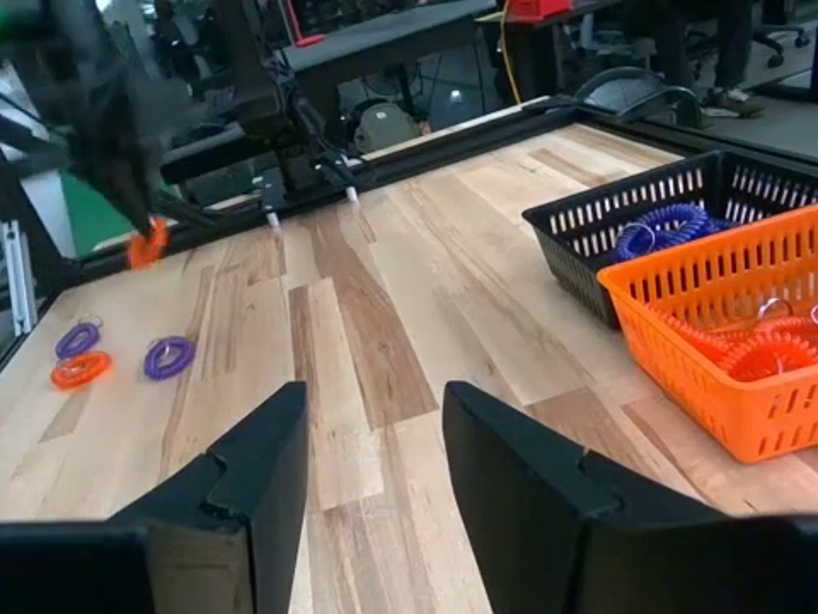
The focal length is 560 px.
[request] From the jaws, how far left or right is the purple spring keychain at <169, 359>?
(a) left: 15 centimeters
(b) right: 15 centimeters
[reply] a
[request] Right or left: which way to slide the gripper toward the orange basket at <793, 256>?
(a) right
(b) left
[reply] a
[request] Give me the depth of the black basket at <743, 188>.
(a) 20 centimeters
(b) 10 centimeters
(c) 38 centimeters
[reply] c
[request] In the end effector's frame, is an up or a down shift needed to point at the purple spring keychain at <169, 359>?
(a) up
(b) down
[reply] b
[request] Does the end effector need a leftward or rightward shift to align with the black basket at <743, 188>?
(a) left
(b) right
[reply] b
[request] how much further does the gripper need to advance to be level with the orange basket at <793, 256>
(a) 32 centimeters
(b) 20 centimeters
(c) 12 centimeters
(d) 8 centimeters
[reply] b
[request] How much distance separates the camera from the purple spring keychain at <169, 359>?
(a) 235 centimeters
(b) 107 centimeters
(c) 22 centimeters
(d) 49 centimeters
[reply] d
